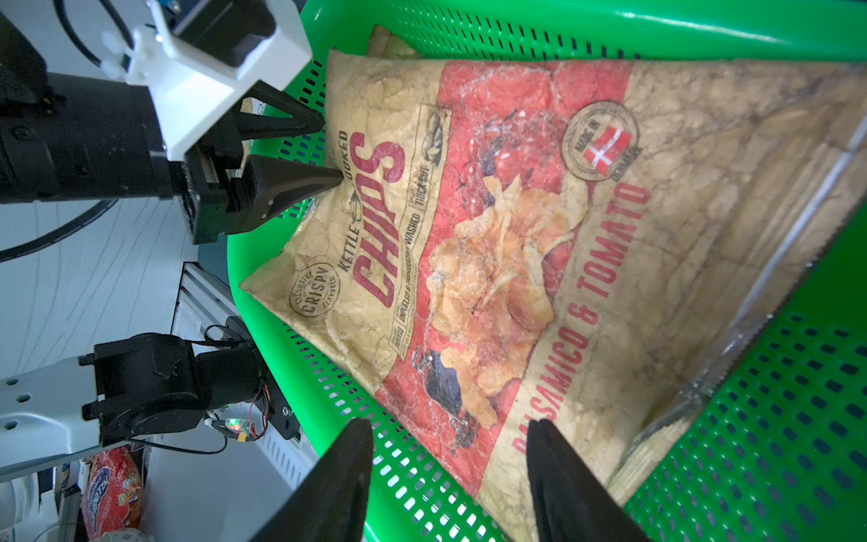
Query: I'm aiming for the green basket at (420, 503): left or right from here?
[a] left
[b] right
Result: a
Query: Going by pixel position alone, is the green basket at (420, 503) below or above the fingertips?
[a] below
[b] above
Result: a
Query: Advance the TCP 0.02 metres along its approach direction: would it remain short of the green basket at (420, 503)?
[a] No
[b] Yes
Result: b
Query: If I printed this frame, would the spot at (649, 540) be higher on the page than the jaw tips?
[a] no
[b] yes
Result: a
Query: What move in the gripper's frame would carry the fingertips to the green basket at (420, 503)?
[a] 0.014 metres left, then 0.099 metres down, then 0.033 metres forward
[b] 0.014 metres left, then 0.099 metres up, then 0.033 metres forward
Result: a
